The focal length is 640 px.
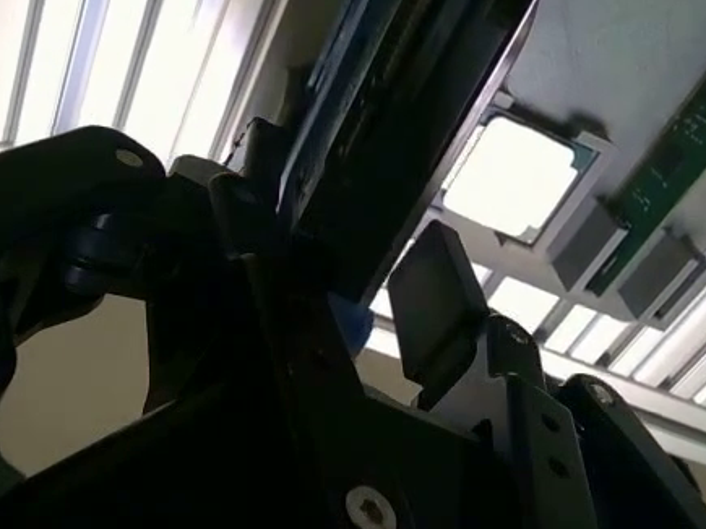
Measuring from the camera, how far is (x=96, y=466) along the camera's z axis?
6.2 centimetres

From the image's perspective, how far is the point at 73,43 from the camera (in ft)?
0.77

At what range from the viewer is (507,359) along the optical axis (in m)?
0.11

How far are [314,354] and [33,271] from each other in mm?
39

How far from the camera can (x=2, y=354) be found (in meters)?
0.06

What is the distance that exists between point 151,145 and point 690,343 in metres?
0.28

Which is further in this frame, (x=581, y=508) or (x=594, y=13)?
(x=594, y=13)

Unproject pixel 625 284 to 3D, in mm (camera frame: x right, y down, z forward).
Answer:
(122, 9, 292)

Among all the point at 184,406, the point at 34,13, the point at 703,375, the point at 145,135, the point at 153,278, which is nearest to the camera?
the point at 184,406

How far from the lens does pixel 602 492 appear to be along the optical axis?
0.325 ft

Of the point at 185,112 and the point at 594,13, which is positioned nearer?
the point at 594,13

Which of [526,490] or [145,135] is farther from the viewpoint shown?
[145,135]

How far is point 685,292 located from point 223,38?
215mm

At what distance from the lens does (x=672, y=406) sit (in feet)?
1.16

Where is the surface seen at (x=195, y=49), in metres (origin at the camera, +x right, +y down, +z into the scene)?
(-0.060, -0.082, 0.238)

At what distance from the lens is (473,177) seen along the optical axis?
9.79 inches

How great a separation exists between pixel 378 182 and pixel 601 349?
264mm

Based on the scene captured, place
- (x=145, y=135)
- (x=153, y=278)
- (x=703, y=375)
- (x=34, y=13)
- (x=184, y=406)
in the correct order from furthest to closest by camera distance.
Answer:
(x=703, y=375), (x=145, y=135), (x=34, y=13), (x=153, y=278), (x=184, y=406)

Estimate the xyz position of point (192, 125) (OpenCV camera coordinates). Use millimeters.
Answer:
(-65, -56, 255)

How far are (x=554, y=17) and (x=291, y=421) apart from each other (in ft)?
0.68

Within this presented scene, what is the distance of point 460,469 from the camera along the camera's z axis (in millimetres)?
84

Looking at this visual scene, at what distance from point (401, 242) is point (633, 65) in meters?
0.18

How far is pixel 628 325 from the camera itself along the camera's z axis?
31.8cm
